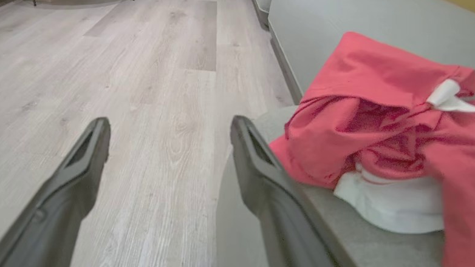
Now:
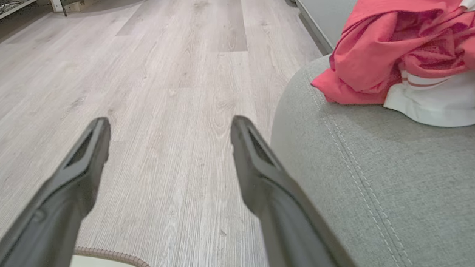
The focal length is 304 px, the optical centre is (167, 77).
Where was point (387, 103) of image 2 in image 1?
[337, 191]
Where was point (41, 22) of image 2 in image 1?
[6, 8]
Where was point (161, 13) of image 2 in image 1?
[136, 18]
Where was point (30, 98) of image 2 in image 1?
out of view
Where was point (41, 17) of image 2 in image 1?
[7, 2]
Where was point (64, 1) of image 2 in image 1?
out of view
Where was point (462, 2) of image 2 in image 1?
[430, 98]
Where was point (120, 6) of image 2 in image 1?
[94, 4]
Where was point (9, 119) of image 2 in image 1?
out of view
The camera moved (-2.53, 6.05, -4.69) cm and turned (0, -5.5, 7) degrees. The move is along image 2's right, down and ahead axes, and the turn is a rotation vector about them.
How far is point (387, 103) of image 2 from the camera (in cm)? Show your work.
Same point in image 1: (337, 191)
Lens distortion: small
Corrected for the turn = (337, 191) rotated by (0, 5.5, -7) degrees = (391, 174)
Disparity in y = 174 - 103 = 71 px
Pixels from centre = 174 - 77 = 97 px
Depth = (focal length * move down - pixels from centre * move ahead) / disparity = (304 * 6.05 - 97 * (-4.69)) / 71 = (1839.2 - (-454.93)) / 71 = 2294.13 / 71 = 32.3 cm
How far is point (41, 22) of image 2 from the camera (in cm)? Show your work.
Same point in image 1: (6, 8)
Lens distortion: small
Corrected for the turn = (6, 8) rotated by (0, 5.5, -7) degrees = (35, 29)
Disparity in y = 29 - 22 = 7 px, too small to triangulate
Depth: about 229.3 cm
